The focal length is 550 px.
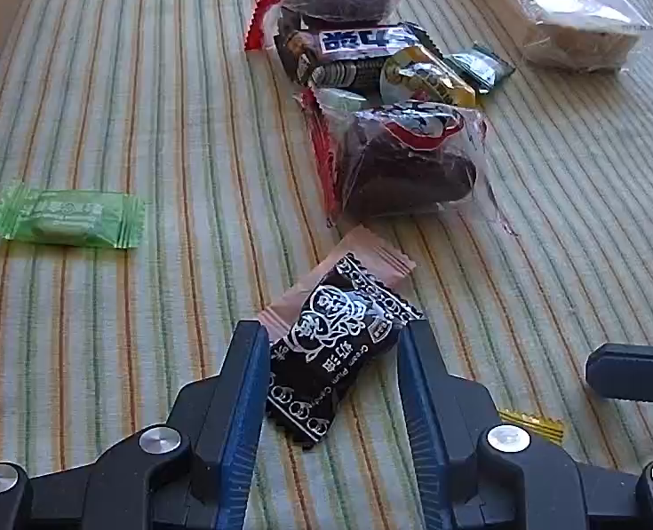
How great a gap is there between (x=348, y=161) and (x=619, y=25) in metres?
0.20

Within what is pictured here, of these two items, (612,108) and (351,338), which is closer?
(351,338)

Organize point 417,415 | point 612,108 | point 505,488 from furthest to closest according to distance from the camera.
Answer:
point 612,108, point 417,415, point 505,488

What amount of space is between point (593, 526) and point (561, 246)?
0.14 metres

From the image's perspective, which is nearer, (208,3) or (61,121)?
(61,121)

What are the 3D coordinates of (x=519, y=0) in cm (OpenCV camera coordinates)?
(10.4, -13.9, 25.4)

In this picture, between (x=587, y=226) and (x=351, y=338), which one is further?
(x=587, y=226)

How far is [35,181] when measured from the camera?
0.16 meters

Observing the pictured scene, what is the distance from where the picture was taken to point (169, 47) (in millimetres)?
214

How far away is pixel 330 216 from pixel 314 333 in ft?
0.14

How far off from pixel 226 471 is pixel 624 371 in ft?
0.40

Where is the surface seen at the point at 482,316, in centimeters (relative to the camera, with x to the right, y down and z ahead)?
(4.9, 1.7, 16.9)

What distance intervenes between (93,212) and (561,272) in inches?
6.27

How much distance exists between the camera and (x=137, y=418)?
0.13 metres

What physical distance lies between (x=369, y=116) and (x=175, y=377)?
96mm

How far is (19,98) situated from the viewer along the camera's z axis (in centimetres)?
18.0

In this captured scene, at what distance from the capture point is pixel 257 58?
0.22m

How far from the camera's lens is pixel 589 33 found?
0.25 metres

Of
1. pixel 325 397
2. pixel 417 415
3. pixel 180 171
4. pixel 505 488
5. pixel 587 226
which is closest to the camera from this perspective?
pixel 505 488

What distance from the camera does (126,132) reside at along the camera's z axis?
0.18 metres

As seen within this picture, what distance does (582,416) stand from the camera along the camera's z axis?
155 mm

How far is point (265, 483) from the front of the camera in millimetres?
128

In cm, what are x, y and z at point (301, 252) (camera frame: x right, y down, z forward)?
(-0.8, -0.4, 16.9)
